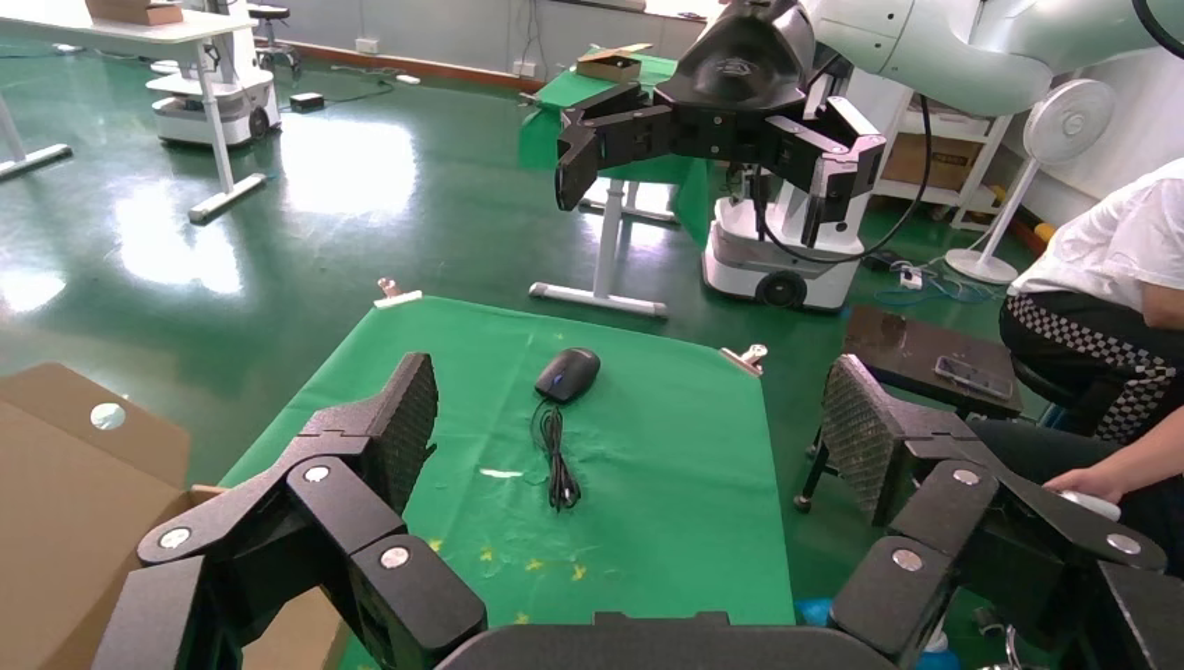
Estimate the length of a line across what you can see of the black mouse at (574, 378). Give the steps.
Actual size ≈ 6.2 cm
Opposite edges: (548, 361), (589, 388)
Size in pixels = √((589 − 548)² + (388 − 361)²) = 49 px
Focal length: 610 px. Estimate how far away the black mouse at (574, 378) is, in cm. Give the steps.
Distance from the camera = focal length × actual size ÷ size in pixels = 610 × 6.2 ÷ 49 = 77.2 cm
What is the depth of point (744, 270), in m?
2.203
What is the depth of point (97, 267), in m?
2.009
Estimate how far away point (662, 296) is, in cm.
227.9
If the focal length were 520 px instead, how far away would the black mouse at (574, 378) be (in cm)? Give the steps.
Distance from the camera = focal length × actual size ÷ size in pixels = 520 × 6.2 ÷ 49 = 65.8 cm
